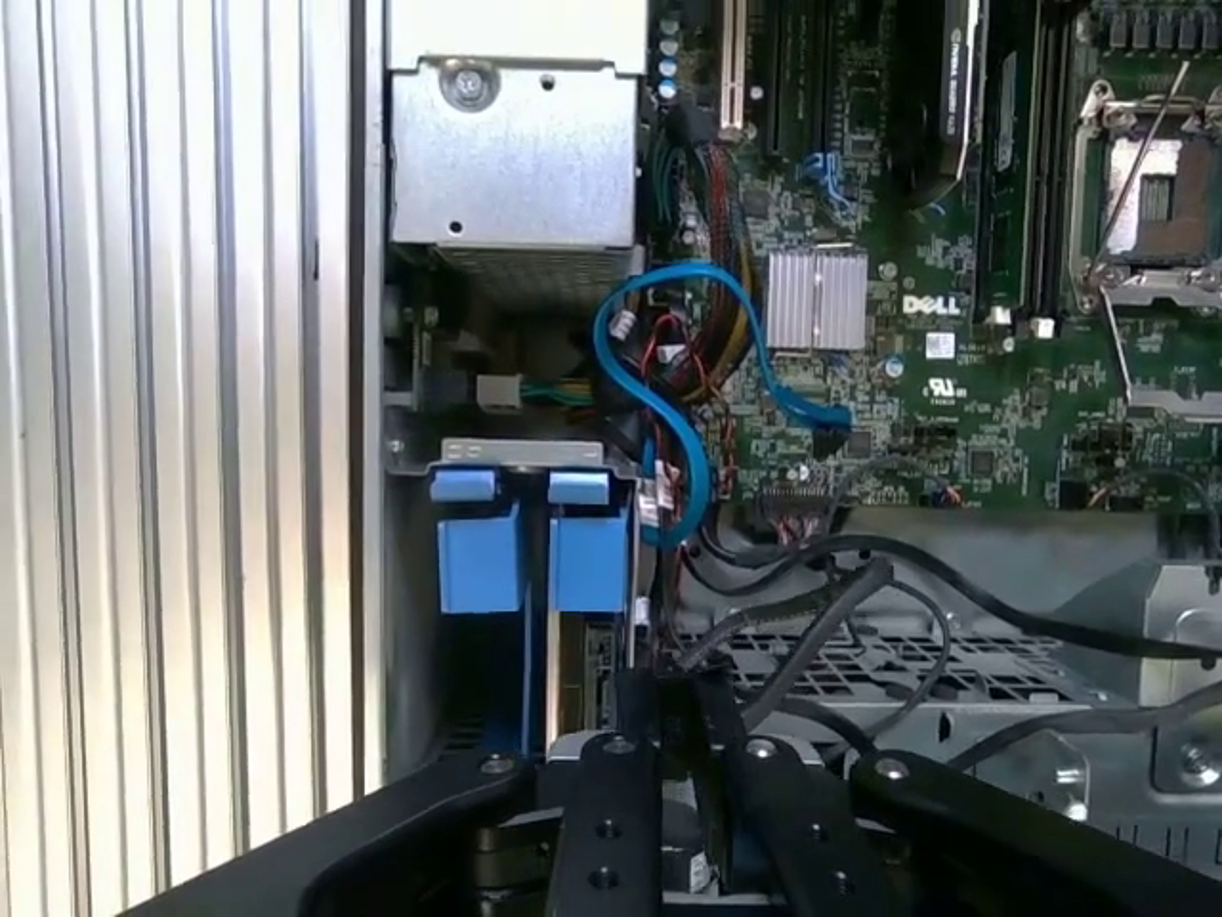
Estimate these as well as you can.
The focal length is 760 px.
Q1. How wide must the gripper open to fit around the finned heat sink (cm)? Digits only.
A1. 4.3

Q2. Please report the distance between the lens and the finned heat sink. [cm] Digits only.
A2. 33.2

